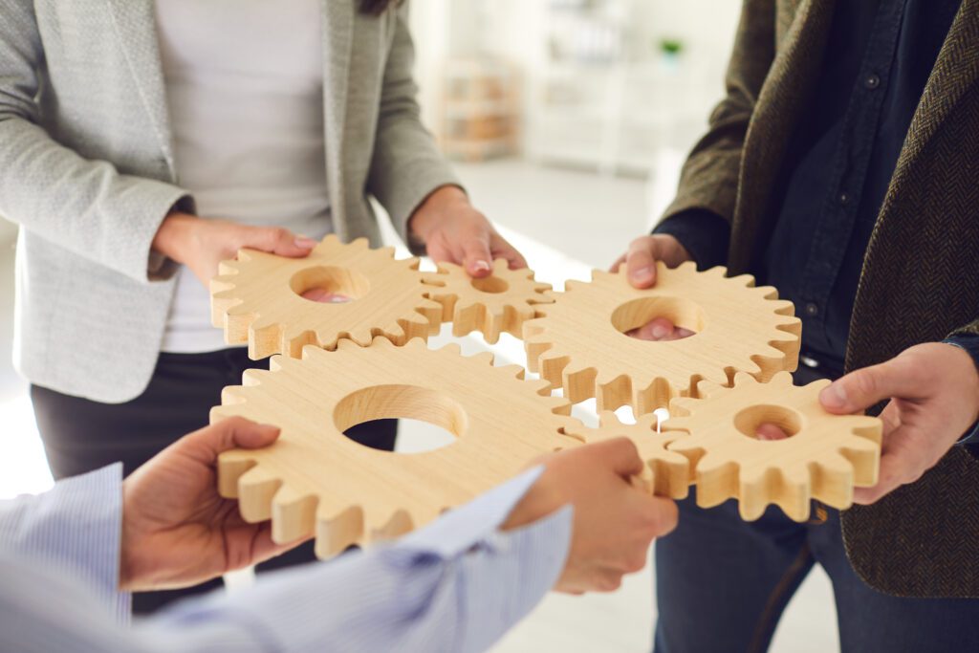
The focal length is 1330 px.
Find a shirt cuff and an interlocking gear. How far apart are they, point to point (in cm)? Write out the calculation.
Shirt cuff: pixel (471, 519), depth ≈ 79.1 cm
Interlocking gear: pixel (373, 476), depth ≈ 89.6 cm
Offset across the image ≈ 6.9 cm
Depth offset = 89.6 − 79.1 = 10.5 cm
Distance = √(offset across the image² + depth offset²) = √(6.9² + 10.5²) = 12.6 cm
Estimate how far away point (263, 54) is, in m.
1.274
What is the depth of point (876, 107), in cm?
119.5
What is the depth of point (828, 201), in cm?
123.5
